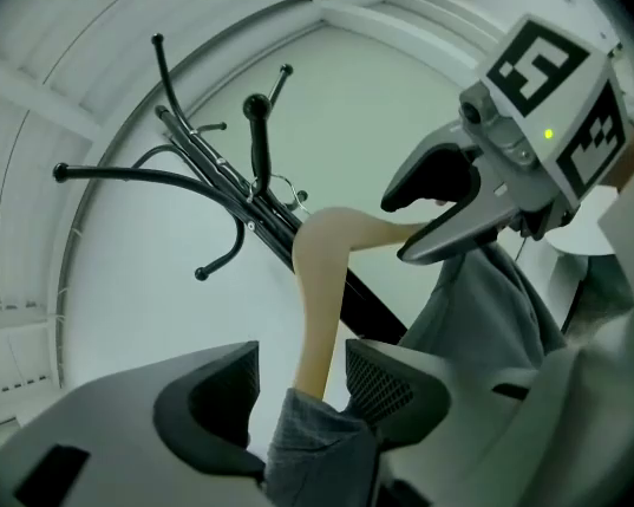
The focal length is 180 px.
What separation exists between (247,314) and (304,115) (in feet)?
3.228

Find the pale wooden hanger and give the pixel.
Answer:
(315, 298)

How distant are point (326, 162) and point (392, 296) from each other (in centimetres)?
64.4

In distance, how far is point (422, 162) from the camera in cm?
14.7

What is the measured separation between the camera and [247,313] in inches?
22.73

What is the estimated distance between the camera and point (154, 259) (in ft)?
2.033

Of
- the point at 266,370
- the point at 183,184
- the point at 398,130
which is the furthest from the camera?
the point at 398,130

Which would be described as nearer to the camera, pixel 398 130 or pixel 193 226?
pixel 193 226

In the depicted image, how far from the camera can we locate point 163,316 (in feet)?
1.995

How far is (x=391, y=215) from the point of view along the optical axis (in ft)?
2.346

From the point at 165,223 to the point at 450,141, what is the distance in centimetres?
91.8

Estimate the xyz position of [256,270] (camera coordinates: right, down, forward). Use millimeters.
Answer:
(-205, 57, 585)

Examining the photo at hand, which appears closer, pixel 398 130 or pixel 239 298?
pixel 239 298

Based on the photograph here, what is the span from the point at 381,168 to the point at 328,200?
29.9cm

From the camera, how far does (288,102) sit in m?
0.804

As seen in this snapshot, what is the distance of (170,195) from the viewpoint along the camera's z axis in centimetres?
62.3

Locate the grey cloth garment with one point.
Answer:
(315, 479)

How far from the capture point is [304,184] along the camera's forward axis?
77.8cm

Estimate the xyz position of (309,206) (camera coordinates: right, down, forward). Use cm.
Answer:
(-3.0, -21.0, 77.3)
